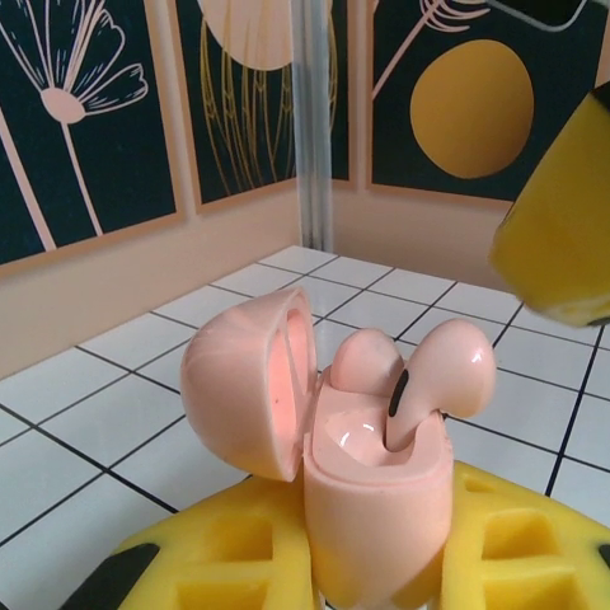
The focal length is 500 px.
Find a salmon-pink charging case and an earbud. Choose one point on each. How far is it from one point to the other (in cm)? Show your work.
Salmon-pink charging case: at (259, 407), depth: about 6.2 cm
Earbud: at (449, 375), depth: about 7.3 cm
Difference in the image plane: about 2.5 cm
Depth difference = 7.3 - 6.2 = 1.1 cm
Distance = sqrt(difference in the image plane^2 + depth difference^2) = sqrt(2.5^2 + 1.1^2) = 2.7 cm
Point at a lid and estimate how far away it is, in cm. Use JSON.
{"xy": [249, 369], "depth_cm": 6.3}
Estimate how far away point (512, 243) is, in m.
0.102
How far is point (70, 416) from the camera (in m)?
0.446
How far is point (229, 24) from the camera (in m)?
0.642
